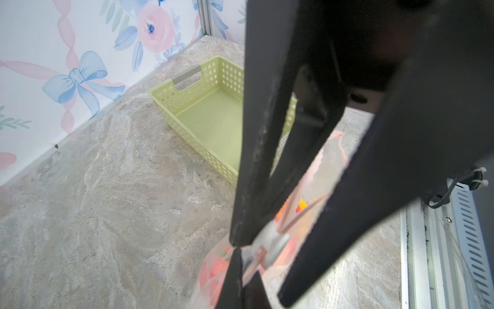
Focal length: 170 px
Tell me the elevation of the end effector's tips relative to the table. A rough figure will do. 0.21 m
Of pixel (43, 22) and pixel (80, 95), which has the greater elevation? Pixel (43, 22)
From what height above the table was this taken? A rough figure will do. 0.32 m
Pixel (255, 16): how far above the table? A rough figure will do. 0.30 m
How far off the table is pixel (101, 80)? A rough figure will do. 0.04 m
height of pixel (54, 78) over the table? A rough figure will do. 0.09 m
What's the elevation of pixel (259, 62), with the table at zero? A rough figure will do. 0.30 m
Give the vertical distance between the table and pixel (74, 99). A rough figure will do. 0.04 m
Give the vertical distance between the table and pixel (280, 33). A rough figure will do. 0.30 m
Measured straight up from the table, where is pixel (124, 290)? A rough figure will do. 0.00 m
